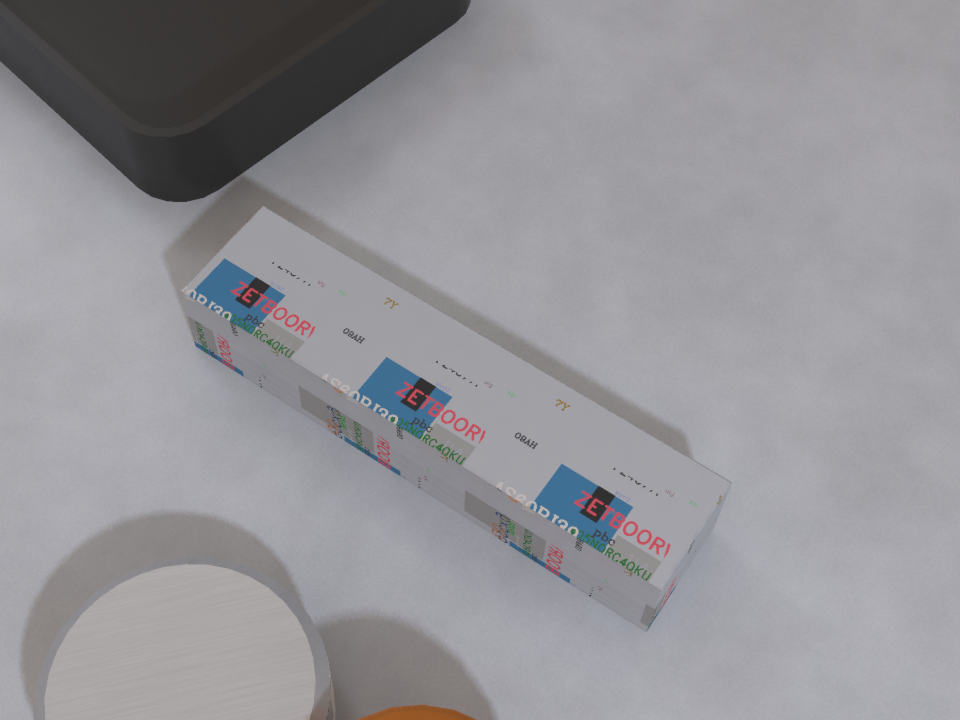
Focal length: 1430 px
In the real scene, the spot at pixel 191,267 and the box seen at 457,415 are separated by thirteen centimetres, point to point.
The segment joining the spot at pixel 616,611 and the spot at pixel 304,181 has a length of twenty-one centimetres.
The box seen at 457,415 lies at roughly forty-six centimetres from the camera.
